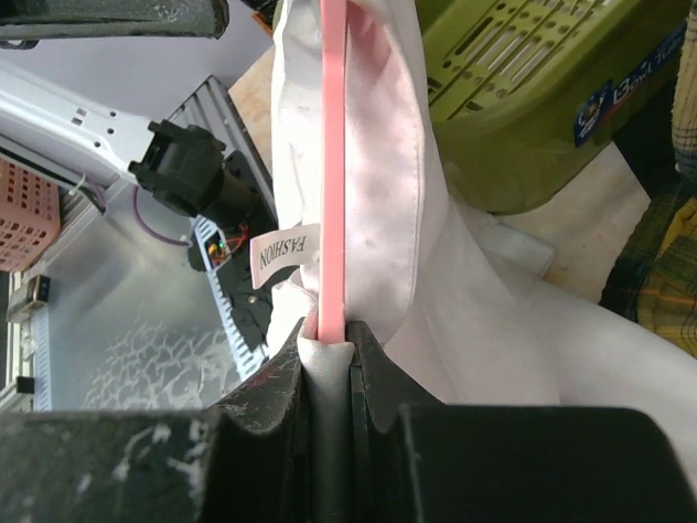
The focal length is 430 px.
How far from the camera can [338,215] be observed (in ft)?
0.394

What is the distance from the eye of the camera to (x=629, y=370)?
25.5 cm

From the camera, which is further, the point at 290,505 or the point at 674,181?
the point at 674,181

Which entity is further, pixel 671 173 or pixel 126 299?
pixel 126 299

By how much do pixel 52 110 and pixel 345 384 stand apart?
463mm

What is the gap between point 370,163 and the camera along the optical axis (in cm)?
14.6

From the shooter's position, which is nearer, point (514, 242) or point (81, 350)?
point (514, 242)

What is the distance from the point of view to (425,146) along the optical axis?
142 millimetres

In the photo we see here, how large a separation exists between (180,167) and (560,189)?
0.361 metres

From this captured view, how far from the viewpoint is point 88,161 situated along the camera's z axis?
73.4cm

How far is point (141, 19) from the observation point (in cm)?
12.0

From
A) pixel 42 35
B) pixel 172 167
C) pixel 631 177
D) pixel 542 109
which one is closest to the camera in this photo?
pixel 42 35

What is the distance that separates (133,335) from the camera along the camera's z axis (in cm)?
59.2

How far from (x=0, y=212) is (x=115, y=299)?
28.1 centimetres

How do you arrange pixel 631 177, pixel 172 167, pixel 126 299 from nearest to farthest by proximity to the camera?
pixel 631 177
pixel 172 167
pixel 126 299

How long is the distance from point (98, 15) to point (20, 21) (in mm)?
23

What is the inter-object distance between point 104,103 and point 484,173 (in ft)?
2.145

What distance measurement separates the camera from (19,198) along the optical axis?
764 mm

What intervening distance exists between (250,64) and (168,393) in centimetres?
54.7

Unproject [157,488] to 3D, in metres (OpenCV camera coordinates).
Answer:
(-0.013, 0.016, 0.030)

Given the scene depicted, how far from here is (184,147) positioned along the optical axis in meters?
0.444

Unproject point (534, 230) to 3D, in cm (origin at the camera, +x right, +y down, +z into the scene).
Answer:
(15.8, -2.7, 36.7)

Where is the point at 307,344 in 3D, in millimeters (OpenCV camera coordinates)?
(-10, 21, 108)
